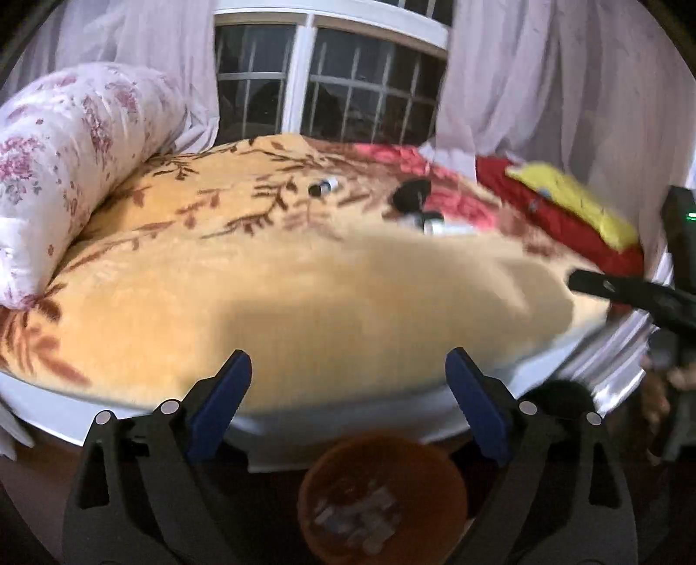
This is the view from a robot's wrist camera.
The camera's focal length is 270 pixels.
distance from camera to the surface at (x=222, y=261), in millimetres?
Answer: 222 mm.
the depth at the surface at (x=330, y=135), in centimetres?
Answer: 81 cm.
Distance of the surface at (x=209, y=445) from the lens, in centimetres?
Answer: 7 cm.
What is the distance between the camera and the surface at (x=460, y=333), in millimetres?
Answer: 209 mm.
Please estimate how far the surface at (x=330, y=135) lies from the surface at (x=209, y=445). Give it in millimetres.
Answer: 924 mm.
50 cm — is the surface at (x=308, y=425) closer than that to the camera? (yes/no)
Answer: Yes.
